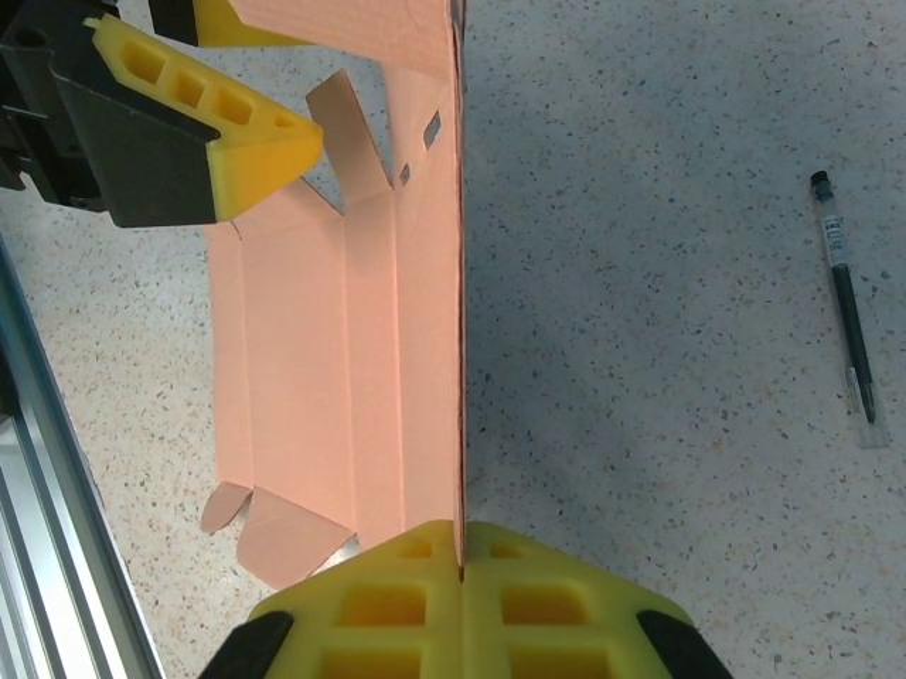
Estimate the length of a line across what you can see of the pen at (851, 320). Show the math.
Actual size ≈ 13.1 cm
Endpoints: (820, 171), (873, 423)
Apparent size = sqrt((873 - 820)^2 + (423 - 171)^2) = 258 px
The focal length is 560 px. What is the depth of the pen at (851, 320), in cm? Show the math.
Depth = focal length * actual size / apparent size = 560 * 13.1 / 258 = 28.4 cm
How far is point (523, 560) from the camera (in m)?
0.076
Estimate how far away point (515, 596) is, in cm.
7.2
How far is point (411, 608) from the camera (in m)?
0.073
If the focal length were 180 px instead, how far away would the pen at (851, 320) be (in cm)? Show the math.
Depth = focal length * actual size / apparent size = 180 * 13.1 / 258 = 9.1 cm
